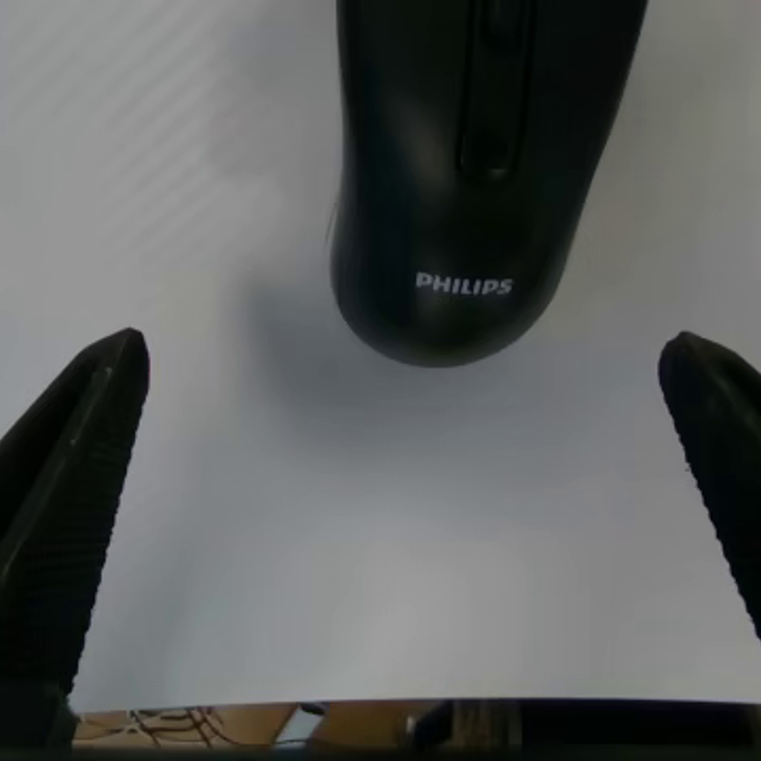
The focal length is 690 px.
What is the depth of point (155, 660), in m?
0.26
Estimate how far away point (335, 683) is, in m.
0.27
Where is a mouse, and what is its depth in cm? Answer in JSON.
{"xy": [483, 81], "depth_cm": 12.5}
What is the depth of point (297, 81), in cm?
15.5
